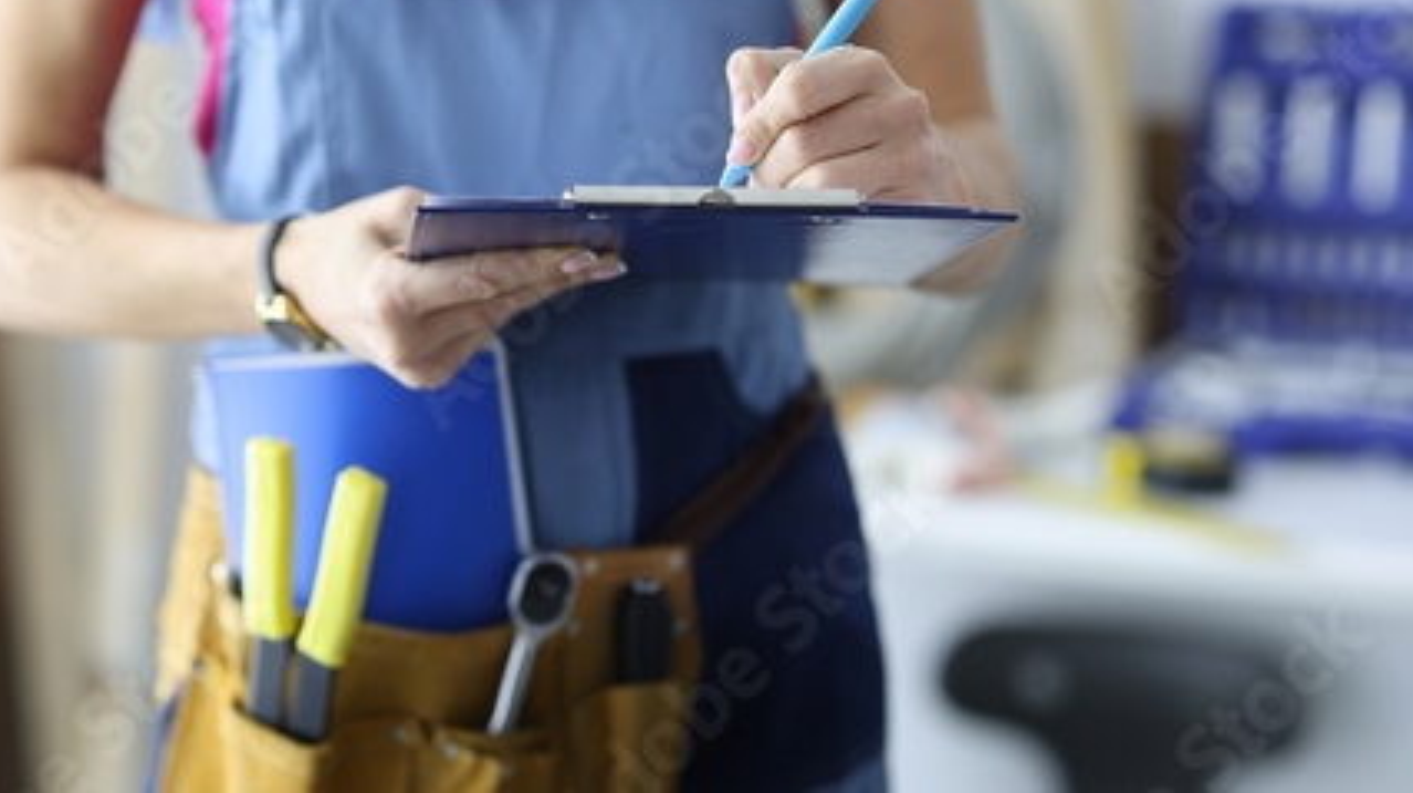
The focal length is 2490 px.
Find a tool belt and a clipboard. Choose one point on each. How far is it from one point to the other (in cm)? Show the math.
Tool belt: at (456, 675), depth ≈ 114.9 cm
Clipboard: at (714, 233), depth ≈ 94.8 cm
Difference in the image plane ≈ 23.3 cm
Depth difference = 114.9 - 94.8 = 20.1 cm
Total distance = sqrt(difference in the image plane^2 + depth difference^2) = sqrt(23.3^2 + 20.1^2) = 30.8 cm
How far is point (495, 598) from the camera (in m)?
1.158
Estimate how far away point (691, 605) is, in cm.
122.0
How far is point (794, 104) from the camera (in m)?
0.920
